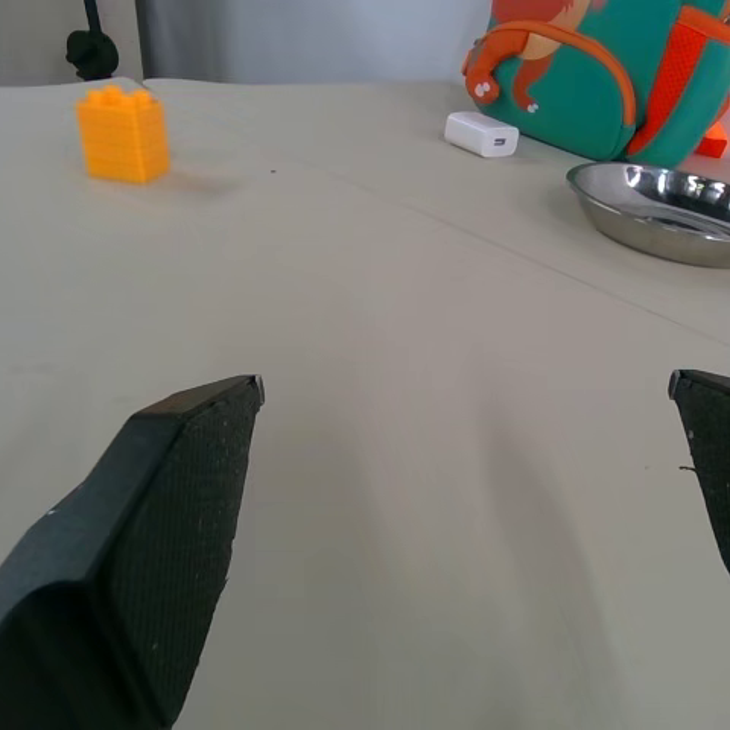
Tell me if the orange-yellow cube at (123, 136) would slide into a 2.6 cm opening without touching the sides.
No.
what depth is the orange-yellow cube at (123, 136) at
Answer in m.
0.315 m.
